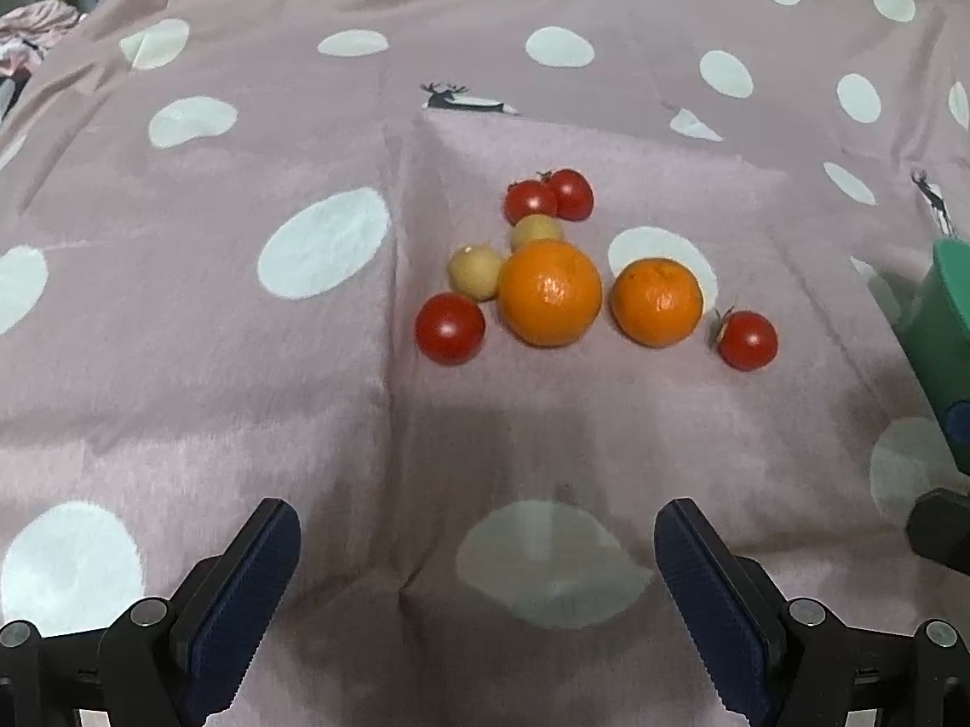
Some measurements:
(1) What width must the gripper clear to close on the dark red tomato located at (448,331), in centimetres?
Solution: 2.8 centimetres
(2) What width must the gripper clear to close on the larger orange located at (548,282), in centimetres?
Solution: 4.4 centimetres
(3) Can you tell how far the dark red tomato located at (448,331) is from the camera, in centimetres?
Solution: 20.6 centimetres
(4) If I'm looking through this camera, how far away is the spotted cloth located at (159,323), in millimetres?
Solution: 205 millimetres
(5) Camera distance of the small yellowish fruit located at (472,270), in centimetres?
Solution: 23.4 centimetres
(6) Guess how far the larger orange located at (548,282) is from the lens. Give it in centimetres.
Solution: 20.9 centimetres
